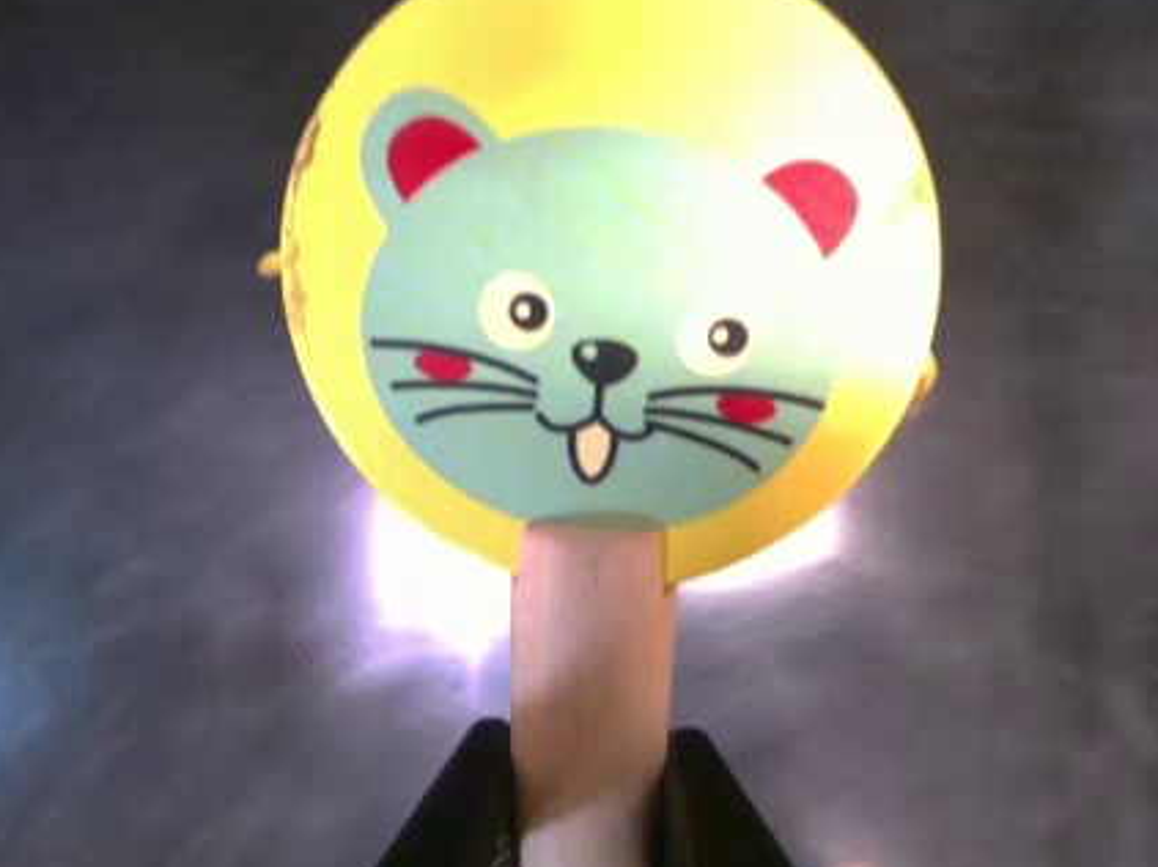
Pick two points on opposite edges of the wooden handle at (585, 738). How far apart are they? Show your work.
Actual size ≈ 1.4 cm
Edges: (514, 738), (668, 738)
Apparent size = 668 − 514 = 154 px
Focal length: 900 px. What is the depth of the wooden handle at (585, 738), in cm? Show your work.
Depth = focal length × actual size ÷ apparent size = 900 × 1.4 ÷ 154 = 8.2 cm
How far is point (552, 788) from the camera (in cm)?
8.0
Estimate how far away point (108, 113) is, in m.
0.195
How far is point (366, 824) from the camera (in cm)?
22.8
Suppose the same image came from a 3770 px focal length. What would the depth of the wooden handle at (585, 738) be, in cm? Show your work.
Depth = focal length × actual size ÷ apparent size = 3770 × 1.4 ÷ 154 = 34.3 cm
